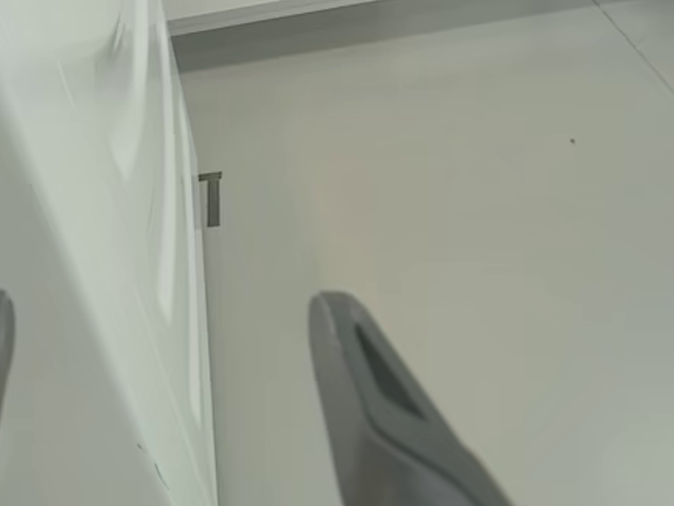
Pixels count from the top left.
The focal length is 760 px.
[INFO] depth at the surface at 427,273 (cm): 64.2
[INFO] depth at the surface at 82,17 (cm): 28.2
[INFO] depth at the surface at 466,272 (cm): 64.0
[INFO] depth at the surface at 110,468 (cm): 29.5
[INFO] depth at the surface at 65,190 (cm): 22.0
[INFO] depth at the surface at 225,482 (cm): 49.7
[INFO] the surface at 489,82 distance from viewpoint (cm): 83.7
[INFO] the surface at 427,273 / the surface at 82,17 distance (cm): 41.0
